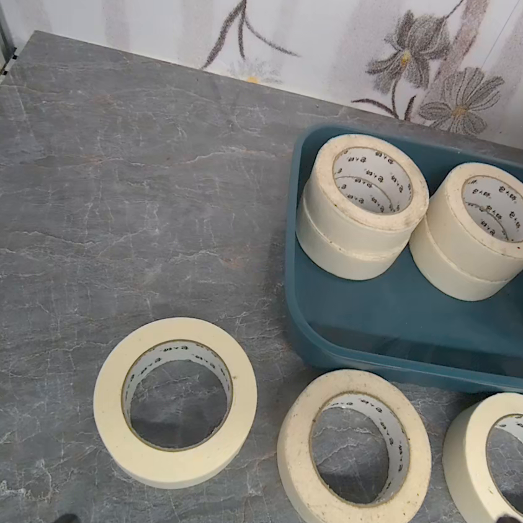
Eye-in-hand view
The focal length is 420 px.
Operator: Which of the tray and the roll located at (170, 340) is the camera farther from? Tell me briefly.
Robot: The tray is farther.
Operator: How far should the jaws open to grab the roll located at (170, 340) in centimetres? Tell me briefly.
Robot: 11.5 cm
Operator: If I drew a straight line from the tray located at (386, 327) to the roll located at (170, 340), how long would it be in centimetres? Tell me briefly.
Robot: They're about 20.7 cm apart.
